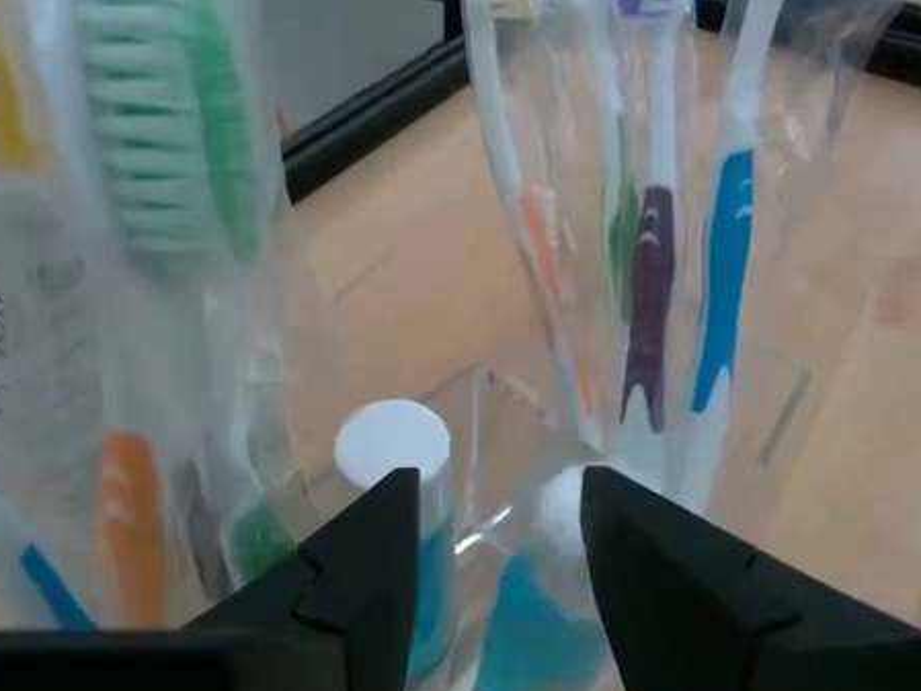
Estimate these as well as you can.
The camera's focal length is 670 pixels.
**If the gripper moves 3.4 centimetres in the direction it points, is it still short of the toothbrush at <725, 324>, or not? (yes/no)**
yes

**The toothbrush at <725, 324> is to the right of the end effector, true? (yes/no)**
yes

